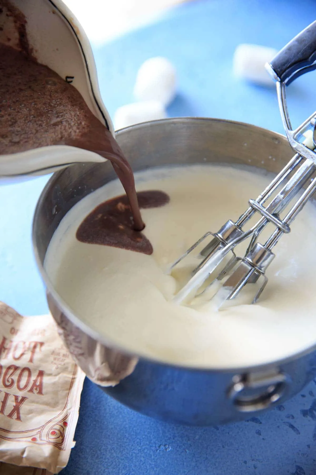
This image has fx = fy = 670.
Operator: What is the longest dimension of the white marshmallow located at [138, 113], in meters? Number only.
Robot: 0.038
